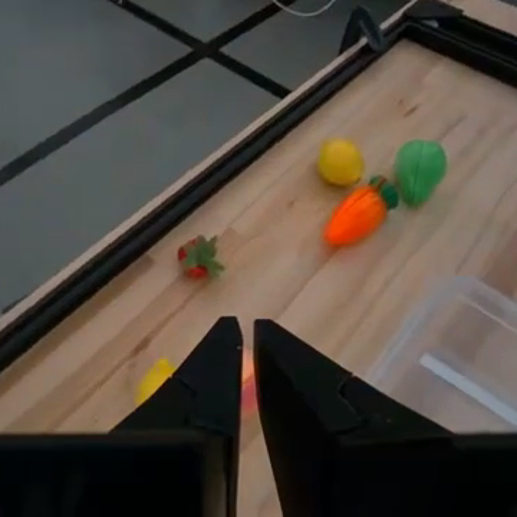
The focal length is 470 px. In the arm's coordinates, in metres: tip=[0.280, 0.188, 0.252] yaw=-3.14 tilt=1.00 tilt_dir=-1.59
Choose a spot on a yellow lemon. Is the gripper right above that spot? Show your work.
Yellow lemon: at (341, 164)
Spot straight below the gripper: below the image
Offset right in the image ≈ 0.129 m
Offset up in the image ≈ 0.307 m
Image right, in the arm's axes = (cos(yaw), sin(yaw)) = (cos(-3.14), sin(-3.14)) = (-1.000, -0.002)
Image up, in the arm's axes = (-sin(yaw), cos(yaw)) = (0.002, -1.000)
Move = offset right × image right + offset up × image up = 0.129 × (-1.000, -0.002) + 0.307 × (0.002, -1.000) = (-0.128, -0.307) m
Goal = tip + move = (0.280, 0.188) + (-0.128, -0.307) = (0.152, -0.119) m
Distance to move = √((-0.128)² + (-0.307)²) = 0.333 m
Lined up (within 0.02 m)? 0.333 ≥ 0.02, so no
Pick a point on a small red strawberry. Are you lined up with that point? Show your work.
Small red strawberry: at (200, 264)
Spot straight below the gripper: below the image
Offset right in the image ≈ -0.010 m
Offset up in the image ≈ 0.193 m
Image right, in the arm's axes = (cos(yaw), sin(yaw)) = (cos(-3.14), sin(-3.14)) = (-1.000, -0.002)
Image up, in the arm's axes = (-sin(yaw), cos(yaw)) = (0.002, -1.000)
Move = offset right × image right + offset up × image up = -0.010 × (-1.000, -0.002) + 0.193 × (0.002, -1.000) = (0.010, -0.193) m
Goal = tip + move = (0.280, 0.188) + (0.010, -0.193) = (0.290, -0.005) m
Distance to move = √(0.010² + (-0.193)²) = 0.193 m
Lined up (within 0.02 m)? 0.193 ≥ 0.02, so no
